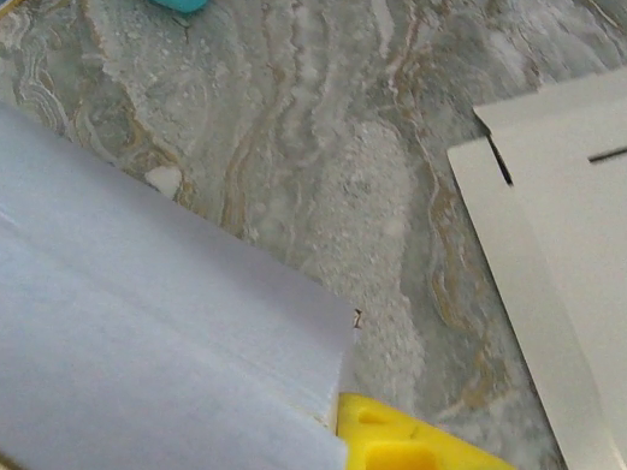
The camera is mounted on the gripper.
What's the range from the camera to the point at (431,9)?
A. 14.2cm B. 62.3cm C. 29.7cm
C.
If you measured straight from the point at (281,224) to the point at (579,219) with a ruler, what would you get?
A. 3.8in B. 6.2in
B.
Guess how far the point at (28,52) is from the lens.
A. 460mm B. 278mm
B.
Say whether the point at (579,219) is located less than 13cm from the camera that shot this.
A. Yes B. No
B.
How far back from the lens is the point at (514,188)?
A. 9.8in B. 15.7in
A.
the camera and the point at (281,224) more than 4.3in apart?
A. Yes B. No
A.
